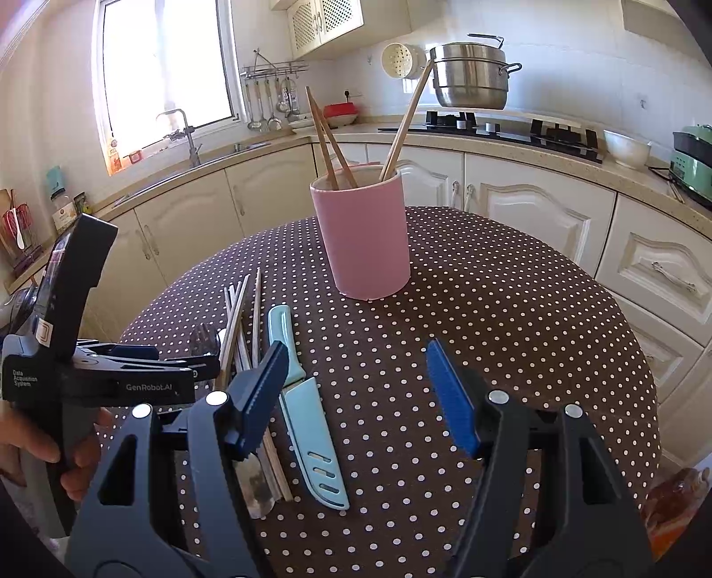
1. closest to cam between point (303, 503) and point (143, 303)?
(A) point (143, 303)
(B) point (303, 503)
(B) point (303, 503)
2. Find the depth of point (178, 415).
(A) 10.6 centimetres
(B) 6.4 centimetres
(B) 6.4 centimetres
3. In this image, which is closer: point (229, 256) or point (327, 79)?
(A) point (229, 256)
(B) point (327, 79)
(A) point (229, 256)
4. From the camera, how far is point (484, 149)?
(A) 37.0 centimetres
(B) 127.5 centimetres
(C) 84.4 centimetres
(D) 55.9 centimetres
(D) 55.9 centimetres
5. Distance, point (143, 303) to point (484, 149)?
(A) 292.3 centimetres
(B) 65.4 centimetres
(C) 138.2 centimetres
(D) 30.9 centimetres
(C) 138.2 centimetres
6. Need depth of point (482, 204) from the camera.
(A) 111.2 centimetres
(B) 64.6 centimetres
(B) 64.6 centimetres
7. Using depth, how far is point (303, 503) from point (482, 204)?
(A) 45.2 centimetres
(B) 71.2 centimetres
(B) 71.2 centimetres
